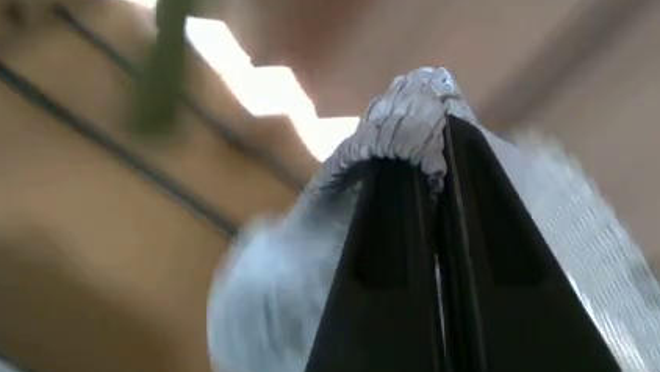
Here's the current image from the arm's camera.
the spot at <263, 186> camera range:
0.96 meters.
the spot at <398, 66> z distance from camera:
0.88 meters.
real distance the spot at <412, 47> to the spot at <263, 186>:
0.37 meters.
